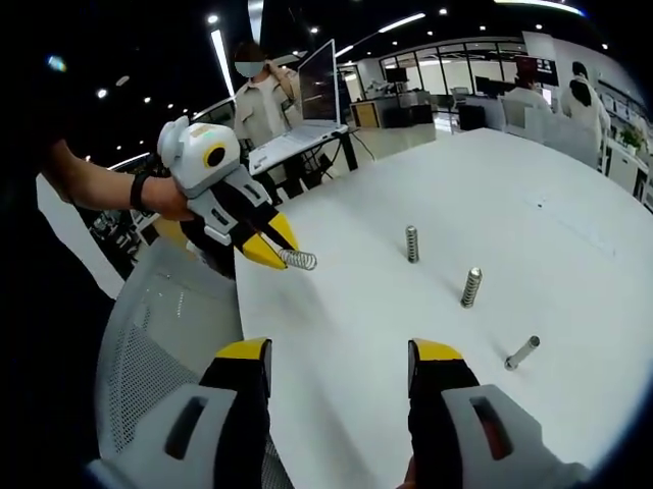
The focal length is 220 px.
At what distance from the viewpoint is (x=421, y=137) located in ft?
10.812

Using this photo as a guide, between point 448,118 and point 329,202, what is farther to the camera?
point 448,118

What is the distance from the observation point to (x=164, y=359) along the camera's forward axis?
18.6cm

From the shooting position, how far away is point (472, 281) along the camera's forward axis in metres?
0.191

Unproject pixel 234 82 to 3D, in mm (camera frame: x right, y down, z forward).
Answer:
(-2474, -4080, 3645)

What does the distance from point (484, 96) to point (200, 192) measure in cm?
539.4

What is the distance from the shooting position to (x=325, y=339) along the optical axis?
246 millimetres

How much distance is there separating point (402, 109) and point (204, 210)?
522.0cm

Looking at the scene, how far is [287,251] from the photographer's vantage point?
0.221 m

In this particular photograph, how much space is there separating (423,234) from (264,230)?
0.248 m

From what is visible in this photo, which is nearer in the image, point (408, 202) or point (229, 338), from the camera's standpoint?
point (229, 338)

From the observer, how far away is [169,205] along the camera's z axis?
0.209m

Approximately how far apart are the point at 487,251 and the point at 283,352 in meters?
0.323

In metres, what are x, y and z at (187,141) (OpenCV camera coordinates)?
(-0.140, -0.102, 0.149)

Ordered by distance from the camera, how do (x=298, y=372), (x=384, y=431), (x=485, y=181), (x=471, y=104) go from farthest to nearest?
(x=471, y=104) → (x=485, y=181) → (x=298, y=372) → (x=384, y=431)

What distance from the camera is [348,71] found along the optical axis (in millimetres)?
4414

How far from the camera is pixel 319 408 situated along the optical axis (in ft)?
0.595
